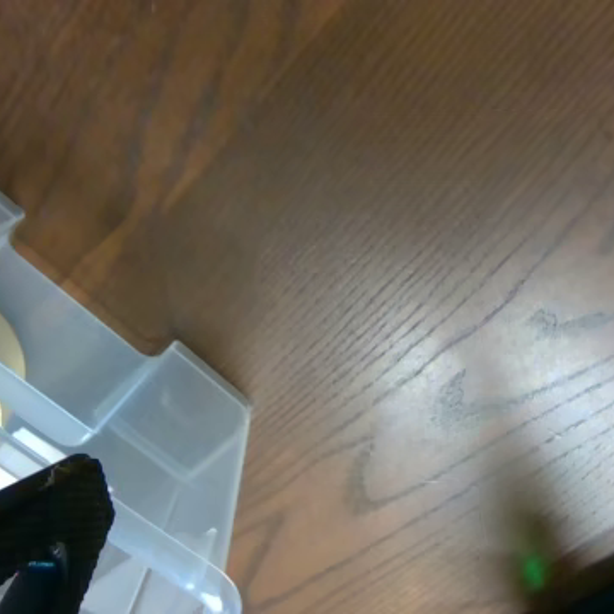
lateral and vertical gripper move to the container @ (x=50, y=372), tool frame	left: 0.190 meters; down: 0.102 meters
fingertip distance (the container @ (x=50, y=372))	0.301 meters
